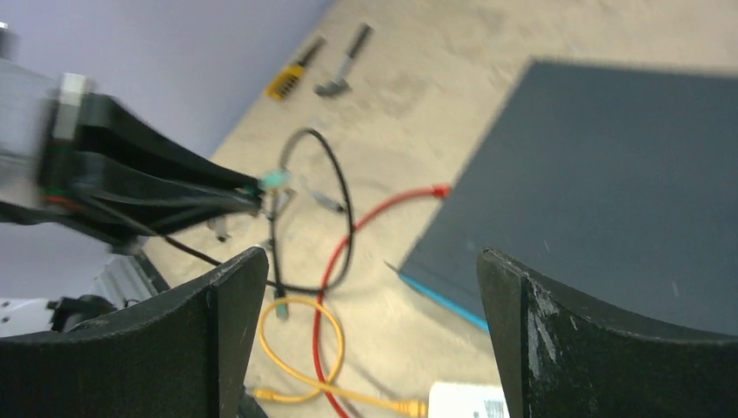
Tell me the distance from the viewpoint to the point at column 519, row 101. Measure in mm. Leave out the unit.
406
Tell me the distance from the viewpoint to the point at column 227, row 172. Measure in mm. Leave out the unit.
266
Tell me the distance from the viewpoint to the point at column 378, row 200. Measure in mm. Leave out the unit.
493
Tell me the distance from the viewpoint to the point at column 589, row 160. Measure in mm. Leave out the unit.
338
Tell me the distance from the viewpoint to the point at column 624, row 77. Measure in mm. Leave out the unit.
358
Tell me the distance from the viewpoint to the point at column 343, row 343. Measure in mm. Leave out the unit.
415
